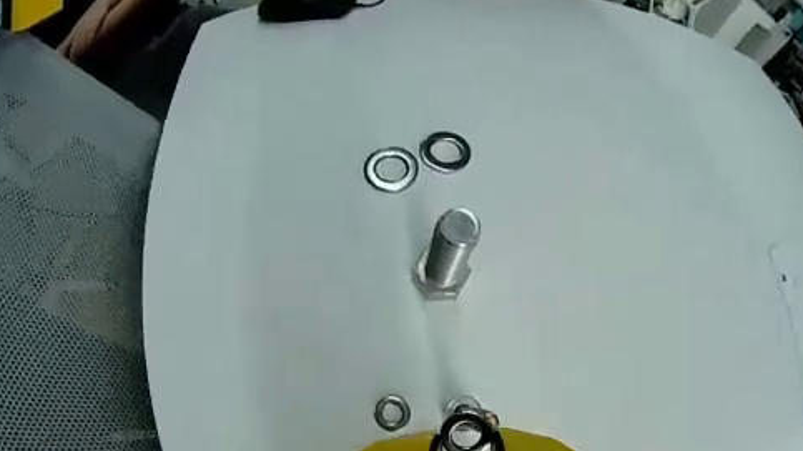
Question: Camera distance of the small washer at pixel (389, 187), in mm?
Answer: 216 millimetres

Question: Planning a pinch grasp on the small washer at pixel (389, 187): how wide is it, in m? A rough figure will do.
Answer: 0.04 metres

